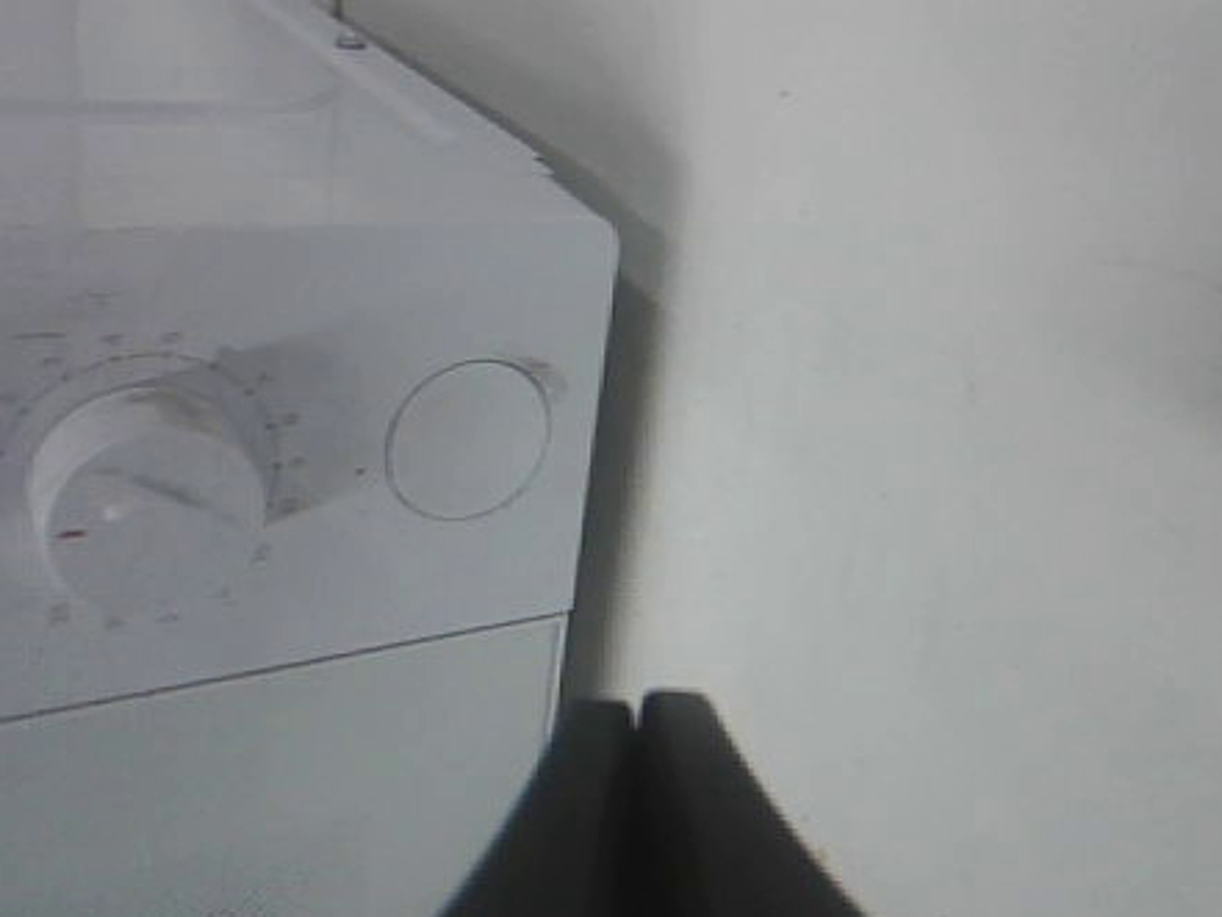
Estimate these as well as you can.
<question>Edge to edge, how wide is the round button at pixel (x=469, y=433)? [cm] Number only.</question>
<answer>3.4</answer>
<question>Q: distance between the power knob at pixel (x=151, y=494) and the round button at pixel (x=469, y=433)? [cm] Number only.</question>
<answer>6.4</answer>
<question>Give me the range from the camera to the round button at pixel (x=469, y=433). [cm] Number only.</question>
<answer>27.3</answer>
